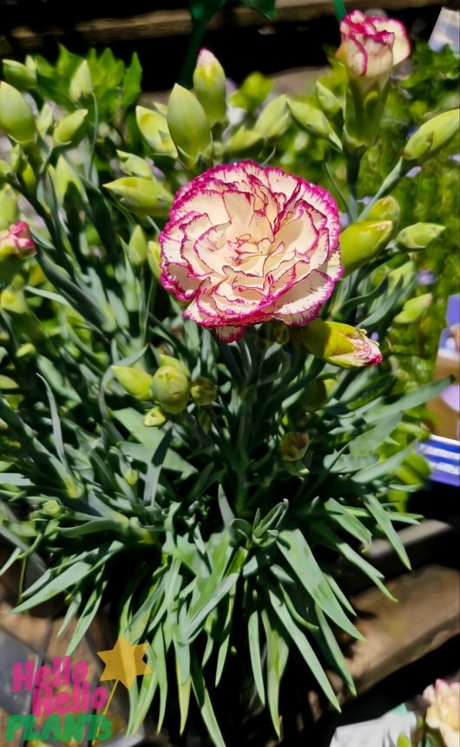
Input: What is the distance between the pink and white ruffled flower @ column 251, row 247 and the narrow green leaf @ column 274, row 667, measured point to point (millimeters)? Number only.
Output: 163
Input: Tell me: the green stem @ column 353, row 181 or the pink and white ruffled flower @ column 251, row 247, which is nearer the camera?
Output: pink and white ruffled flower
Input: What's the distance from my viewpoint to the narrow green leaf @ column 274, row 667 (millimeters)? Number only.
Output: 362
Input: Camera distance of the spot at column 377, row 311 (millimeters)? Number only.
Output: 369
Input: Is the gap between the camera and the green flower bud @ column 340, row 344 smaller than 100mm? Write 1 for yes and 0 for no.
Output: 0
